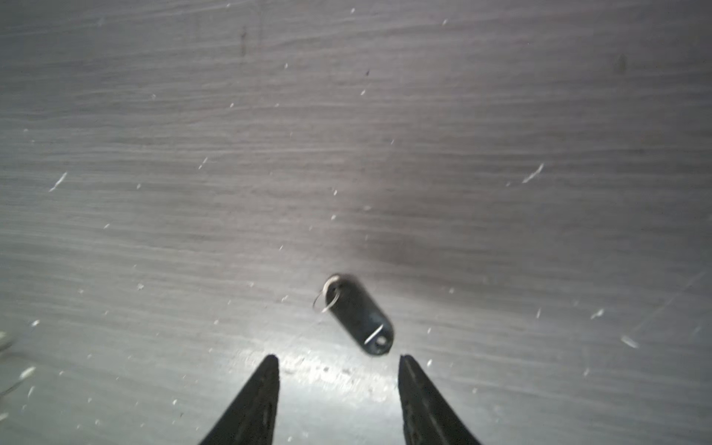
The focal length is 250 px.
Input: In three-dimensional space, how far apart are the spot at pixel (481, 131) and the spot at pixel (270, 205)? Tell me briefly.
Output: About 13.1 centimetres.
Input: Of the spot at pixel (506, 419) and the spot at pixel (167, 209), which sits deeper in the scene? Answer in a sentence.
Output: The spot at pixel (167, 209) is farther.
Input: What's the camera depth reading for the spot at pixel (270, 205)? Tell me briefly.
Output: Estimated at 16.4 centimetres.
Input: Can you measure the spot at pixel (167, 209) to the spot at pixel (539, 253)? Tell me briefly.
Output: Somewhere around 23.8 centimetres.
